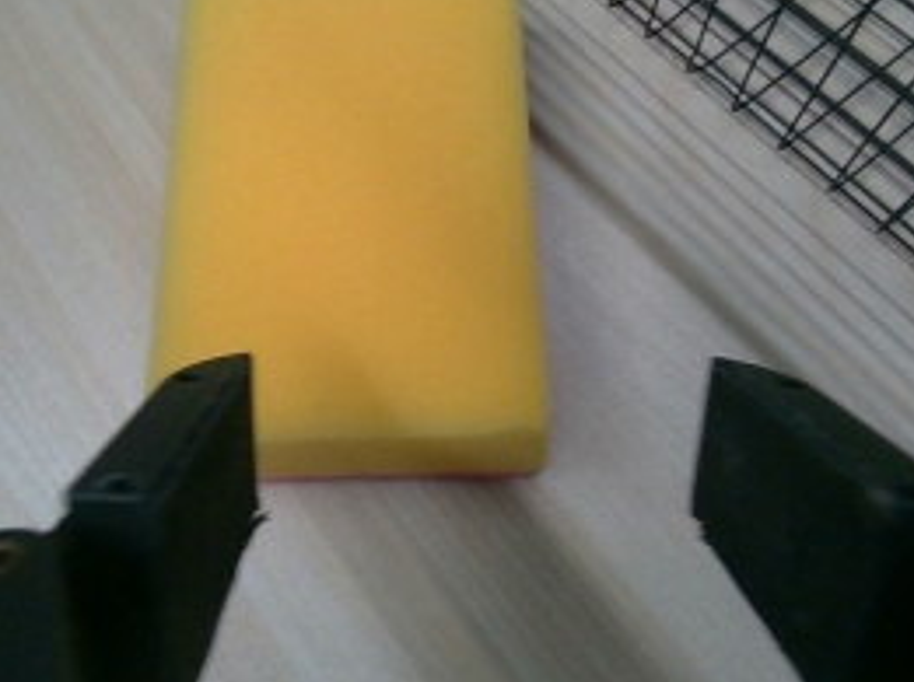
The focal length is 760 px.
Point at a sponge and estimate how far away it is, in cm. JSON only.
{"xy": [355, 194], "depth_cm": 13.9}
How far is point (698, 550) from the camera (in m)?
0.140
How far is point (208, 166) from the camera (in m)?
0.144
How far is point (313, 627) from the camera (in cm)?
14.4
